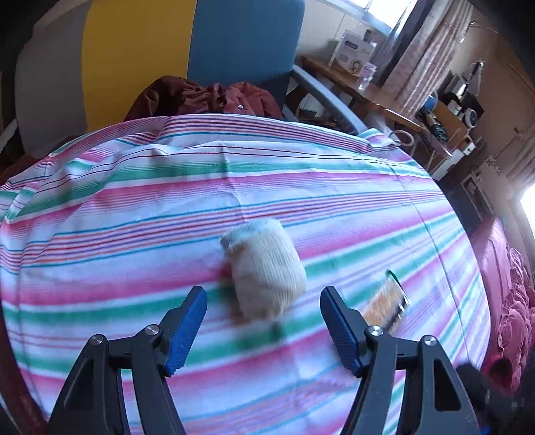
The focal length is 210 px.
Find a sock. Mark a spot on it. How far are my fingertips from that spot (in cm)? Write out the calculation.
Where the fingertips would meet: at (262, 286), depth ≈ 13.1 cm
Sock: at (268, 271), depth ≈ 14.2 cm
Forward = object depth - fingertip depth = 14.2 - 13.1 = 1.1 cm
Right of the fingertips ≈ 0.4 cm
Down from the fingertips ≈ -0.8 cm
Straight-line distance = √(forward² + right² + down²) = √(1.1² + 0.4² + (-0.8)²) = 1.4 cm
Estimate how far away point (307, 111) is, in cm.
107.9
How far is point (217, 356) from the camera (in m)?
0.138
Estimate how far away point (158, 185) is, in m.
0.191
